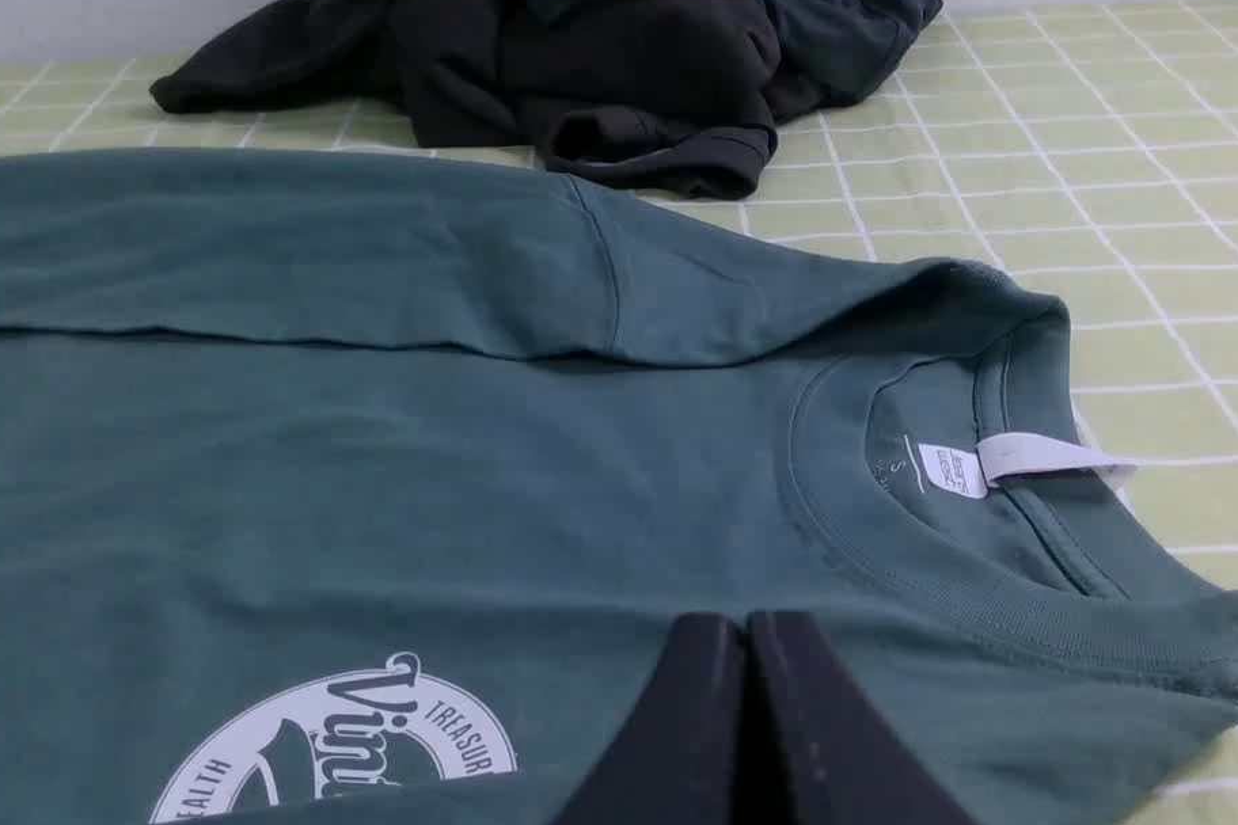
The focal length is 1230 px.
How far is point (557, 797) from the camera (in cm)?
28.1
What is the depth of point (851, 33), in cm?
61.9
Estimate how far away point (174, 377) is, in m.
0.439
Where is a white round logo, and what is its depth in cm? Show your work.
Location: (361, 730)
Edge pixels: (194, 750), (486, 708)
Size in pixels = √((486 − 194)² + (750 − 708)²) = 295 px
True size ≈ 7.0 cm
Depth = focal length × true size ÷ size in pixels = 1230 × 7.0 ÷ 295 = 29.2 cm
